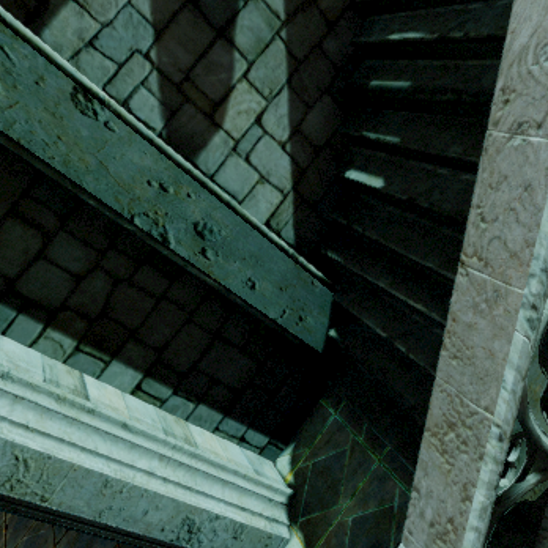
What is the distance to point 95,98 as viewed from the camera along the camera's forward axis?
127 inches

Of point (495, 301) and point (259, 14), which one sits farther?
point (259, 14)

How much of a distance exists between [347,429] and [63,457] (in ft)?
8.08

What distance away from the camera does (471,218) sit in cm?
211

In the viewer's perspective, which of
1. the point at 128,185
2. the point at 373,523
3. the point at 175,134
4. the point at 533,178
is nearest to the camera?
the point at 533,178

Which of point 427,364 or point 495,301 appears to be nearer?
point 495,301

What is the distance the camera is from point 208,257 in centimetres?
405

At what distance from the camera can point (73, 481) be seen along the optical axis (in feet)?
11.2

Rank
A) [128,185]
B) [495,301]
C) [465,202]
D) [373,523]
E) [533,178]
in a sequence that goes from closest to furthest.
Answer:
1. [533,178]
2. [495,301]
3. [465,202]
4. [128,185]
5. [373,523]

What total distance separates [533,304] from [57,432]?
290 centimetres

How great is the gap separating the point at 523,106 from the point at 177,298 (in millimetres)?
3164

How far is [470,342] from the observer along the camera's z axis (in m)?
2.19

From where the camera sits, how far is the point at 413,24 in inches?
142

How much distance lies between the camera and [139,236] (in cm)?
372

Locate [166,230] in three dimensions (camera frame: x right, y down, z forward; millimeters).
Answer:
(-816, -350, 3801)

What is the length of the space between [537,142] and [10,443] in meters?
3.21

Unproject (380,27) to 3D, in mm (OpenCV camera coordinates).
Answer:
(872, -2040, 3922)

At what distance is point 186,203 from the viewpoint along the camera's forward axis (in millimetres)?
3794

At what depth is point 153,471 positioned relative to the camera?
12.5ft

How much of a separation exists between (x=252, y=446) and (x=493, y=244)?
3.94m

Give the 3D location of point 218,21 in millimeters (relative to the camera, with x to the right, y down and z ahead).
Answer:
(-426, -1925, 3619)

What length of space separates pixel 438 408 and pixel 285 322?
2347 mm

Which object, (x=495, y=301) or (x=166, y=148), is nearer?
(x=495, y=301)
